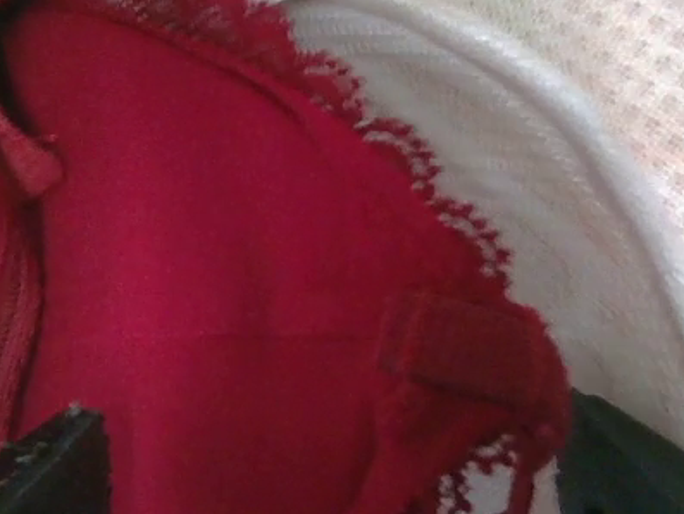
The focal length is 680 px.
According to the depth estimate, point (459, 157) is 3.9 in from the camera.
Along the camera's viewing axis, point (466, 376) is 3.4 in out.
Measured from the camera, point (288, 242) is 3.9 in away.
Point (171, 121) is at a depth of 4.1 in.
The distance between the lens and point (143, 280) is 4.2 in.
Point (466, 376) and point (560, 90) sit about 1.5 in from each other.
